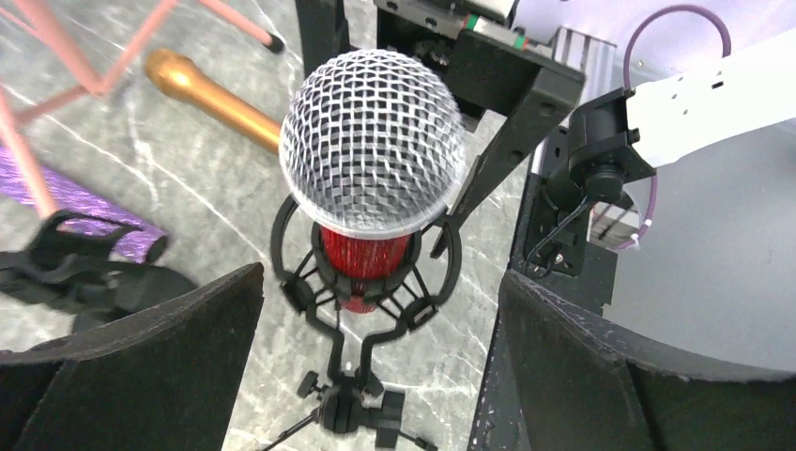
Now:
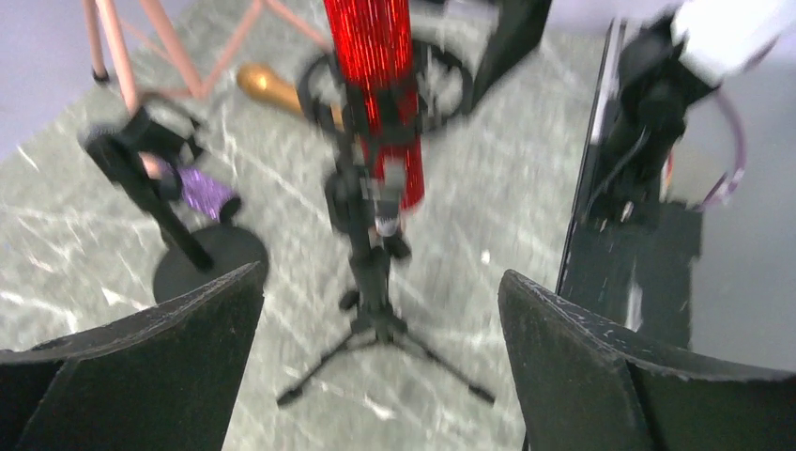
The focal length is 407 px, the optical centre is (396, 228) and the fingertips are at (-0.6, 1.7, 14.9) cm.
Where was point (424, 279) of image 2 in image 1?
[372, 328]
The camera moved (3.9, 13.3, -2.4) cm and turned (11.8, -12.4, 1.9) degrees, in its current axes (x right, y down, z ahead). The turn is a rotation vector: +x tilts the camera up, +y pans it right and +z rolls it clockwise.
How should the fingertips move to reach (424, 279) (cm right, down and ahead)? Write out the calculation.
In image 1: (372, 328)
Lens distortion: small
With the camera's turn undone = (372, 328) rotated by (-11.8, 12.4, -1.9) degrees = (468, 425)
Shift in y = 425 - 279 = 146 px
Pixels from centre = 425 - 228 = 197 px
Depth = (focal length * move down - pixels from centre * move ahead) / shift = (407 * 13.3 - 197 * (-2.4)) / 146 = (5413.1 - (-472.8)) / 146 = 5885.9 / 146 = 40.3 cm
Right of the camera = (x - centre x) * depth / focal length = (424 - 396) * 40.3 / 407 = 2.8 cm
Down from the camera = (y - centre y) * depth / focal length = (279 - 228) * 40.3 / 407 = 5.0 cm
From the fingertips = (right, down, depth) - fingertips = (2.8, 5.0, 40.3) - (-0.6, 1.7, 14.9) = (3.4, 3.3, 25.4) cm
If I closed now, would that point be between the fingertips? no
